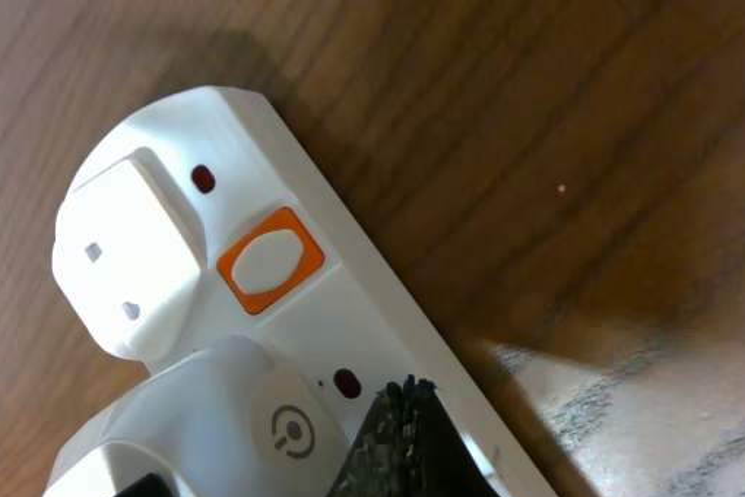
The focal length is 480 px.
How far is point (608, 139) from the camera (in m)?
0.094
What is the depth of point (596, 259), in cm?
9.9
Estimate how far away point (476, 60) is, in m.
0.101
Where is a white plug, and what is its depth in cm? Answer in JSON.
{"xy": [130, 265], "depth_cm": 11.6}
